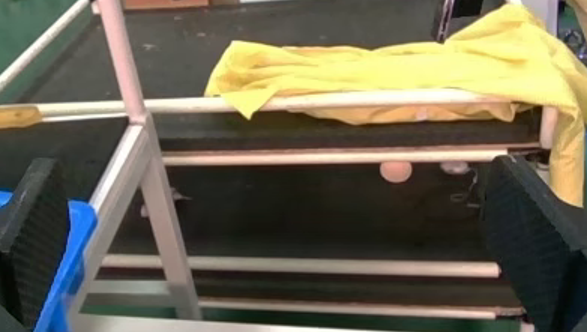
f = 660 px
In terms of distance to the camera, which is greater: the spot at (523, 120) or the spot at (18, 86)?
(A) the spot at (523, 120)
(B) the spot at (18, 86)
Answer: B
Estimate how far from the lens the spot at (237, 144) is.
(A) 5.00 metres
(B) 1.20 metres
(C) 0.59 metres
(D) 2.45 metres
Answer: B
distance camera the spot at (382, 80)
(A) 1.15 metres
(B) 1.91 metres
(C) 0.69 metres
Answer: A
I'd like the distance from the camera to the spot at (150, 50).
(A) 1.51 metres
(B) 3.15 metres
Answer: A
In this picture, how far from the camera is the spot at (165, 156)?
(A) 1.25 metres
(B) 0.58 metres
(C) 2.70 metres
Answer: A
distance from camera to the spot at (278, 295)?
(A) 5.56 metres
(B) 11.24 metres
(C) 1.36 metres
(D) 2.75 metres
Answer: C
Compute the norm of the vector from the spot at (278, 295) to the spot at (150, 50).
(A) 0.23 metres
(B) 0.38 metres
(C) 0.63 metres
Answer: C
